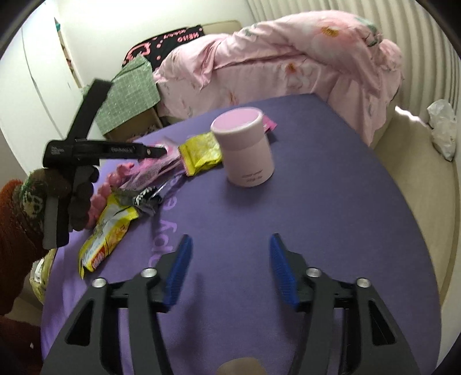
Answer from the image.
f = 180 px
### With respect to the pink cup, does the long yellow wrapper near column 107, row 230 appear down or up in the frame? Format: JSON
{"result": "down"}

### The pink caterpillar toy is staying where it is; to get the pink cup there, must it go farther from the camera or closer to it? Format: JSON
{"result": "farther"}

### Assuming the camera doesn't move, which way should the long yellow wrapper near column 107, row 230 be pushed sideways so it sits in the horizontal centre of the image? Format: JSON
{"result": "right"}

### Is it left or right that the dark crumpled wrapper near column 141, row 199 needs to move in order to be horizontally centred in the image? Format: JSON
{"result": "right"}

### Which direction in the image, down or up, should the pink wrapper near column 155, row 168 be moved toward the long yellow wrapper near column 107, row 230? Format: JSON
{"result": "down"}

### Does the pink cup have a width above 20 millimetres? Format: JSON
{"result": true}

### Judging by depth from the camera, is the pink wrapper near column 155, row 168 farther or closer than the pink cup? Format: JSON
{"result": "farther"}

